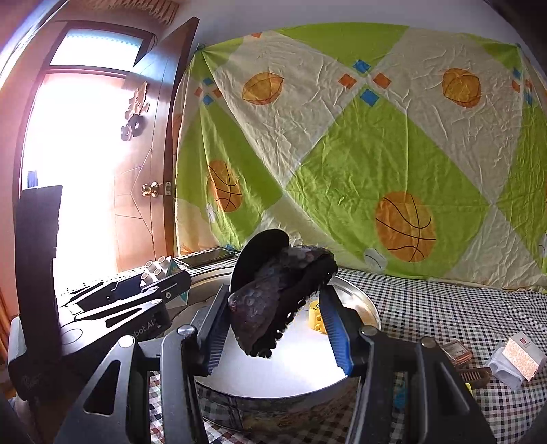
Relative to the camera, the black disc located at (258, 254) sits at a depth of 11cm.
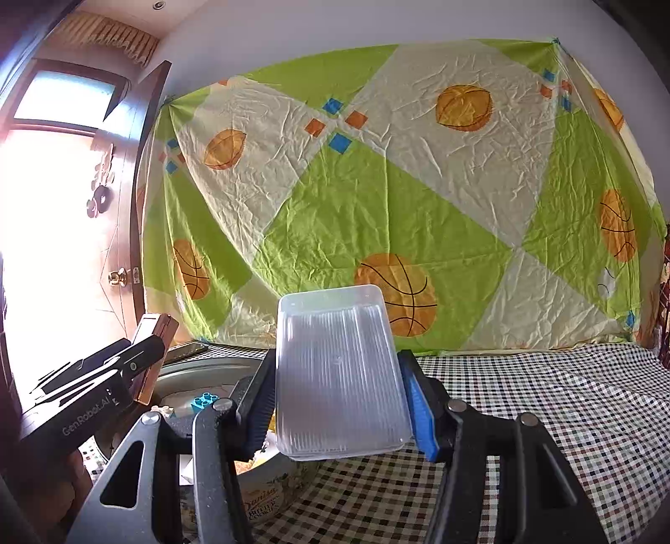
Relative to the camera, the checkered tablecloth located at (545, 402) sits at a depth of 24cm.
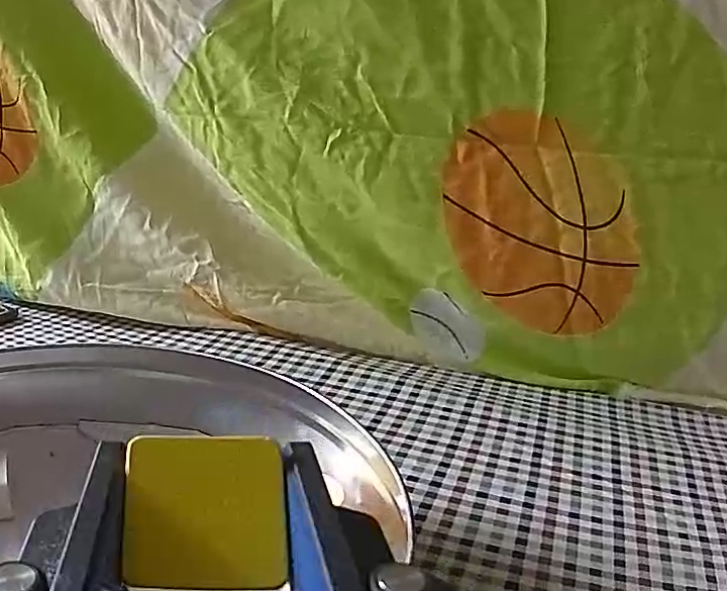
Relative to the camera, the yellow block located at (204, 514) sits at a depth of 10cm.
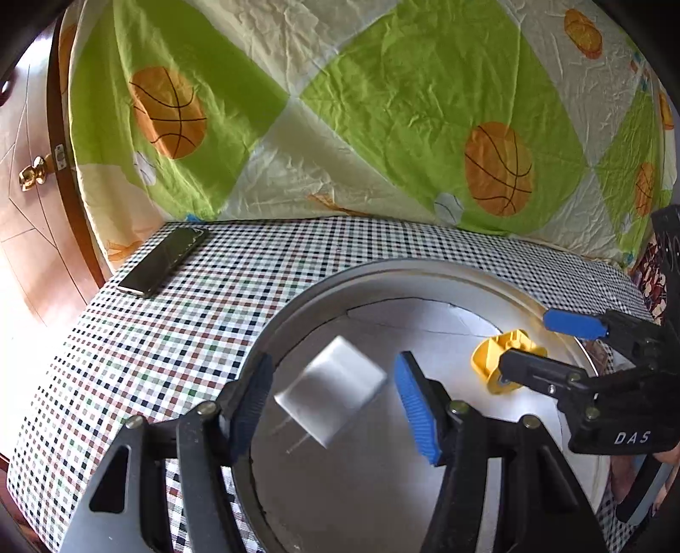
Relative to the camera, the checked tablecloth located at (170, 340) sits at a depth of 22cm.
